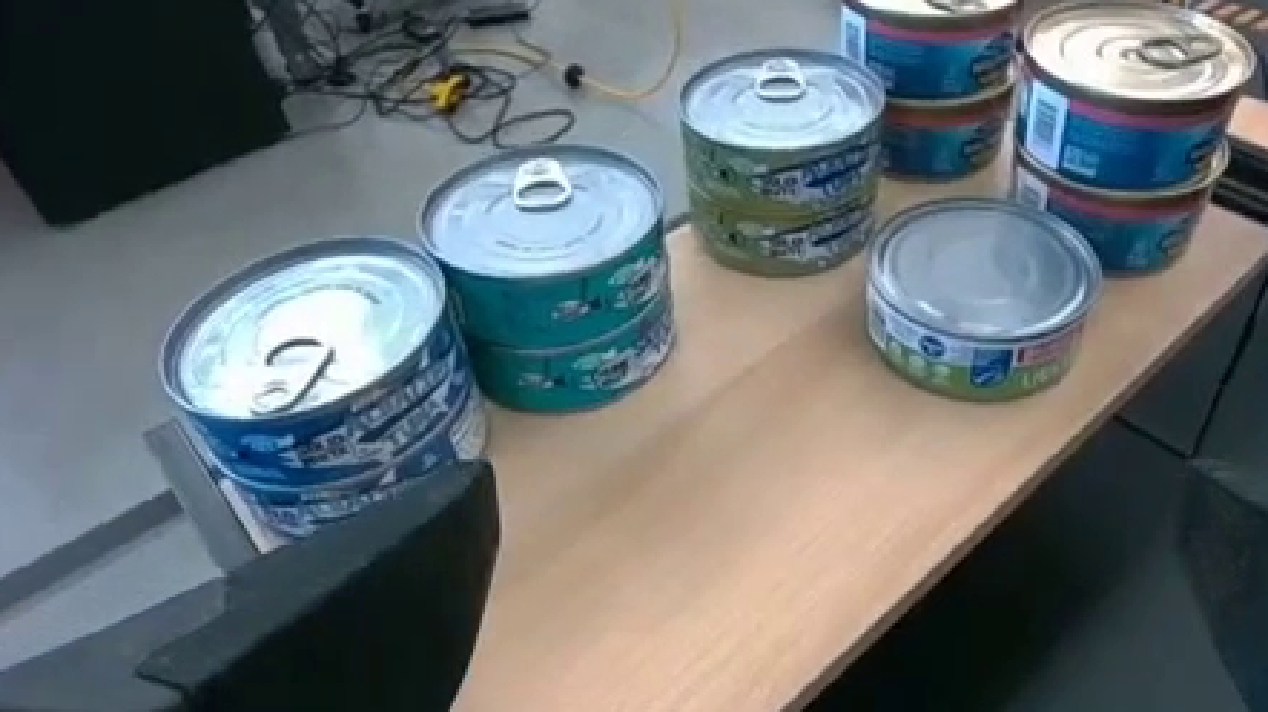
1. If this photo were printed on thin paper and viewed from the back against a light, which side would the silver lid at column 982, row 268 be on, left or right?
left
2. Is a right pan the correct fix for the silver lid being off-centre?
yes
